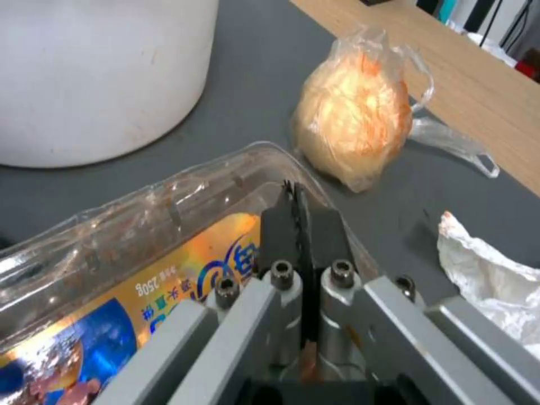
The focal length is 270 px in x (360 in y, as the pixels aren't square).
(1) Pick the farther one: the spot at pixel x=395, y=363 or the crumpled tissue located at x=495, y=282.
Solution: crumpled tissue located at x=495, y=282
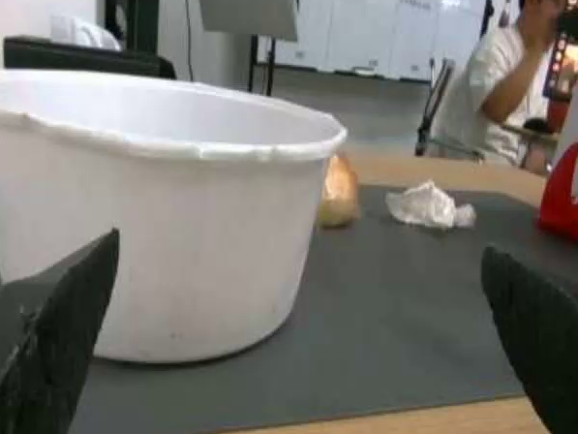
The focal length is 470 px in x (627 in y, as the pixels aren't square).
(2) Pick the farther one: the bowl located at x=156, y=210 or the spot at pixel x=196, y=72.
Solution: spot at pixel x=196, y=72
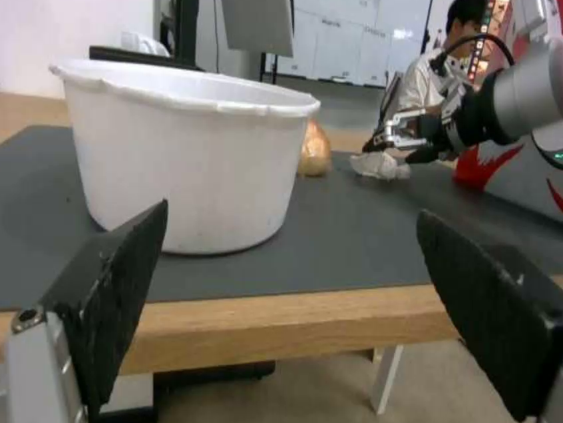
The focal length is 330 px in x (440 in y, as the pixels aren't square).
(3) Pick the farther one: the spot at pixel x=369, y=364 or the spot at pixel x=196, y=406.
Solution: spot at pixel x=369, y=364
